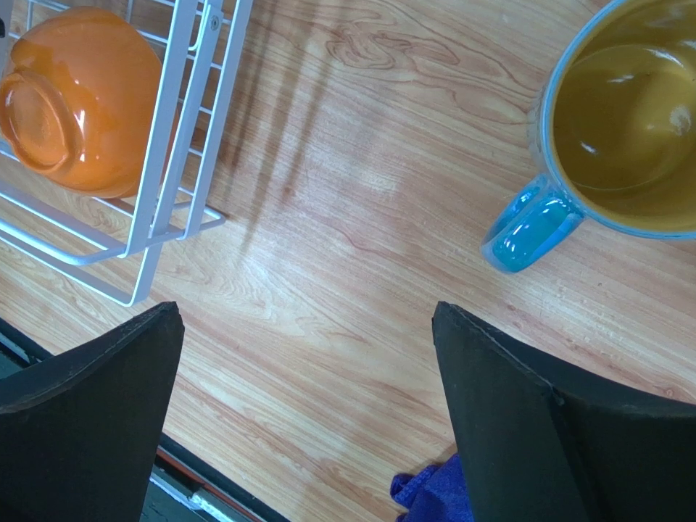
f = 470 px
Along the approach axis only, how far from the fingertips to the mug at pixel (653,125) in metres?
0.123 m.
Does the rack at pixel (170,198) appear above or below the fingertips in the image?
Above.
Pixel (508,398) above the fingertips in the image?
No.
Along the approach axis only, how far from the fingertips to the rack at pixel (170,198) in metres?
0.121 m.
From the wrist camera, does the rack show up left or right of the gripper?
Left.
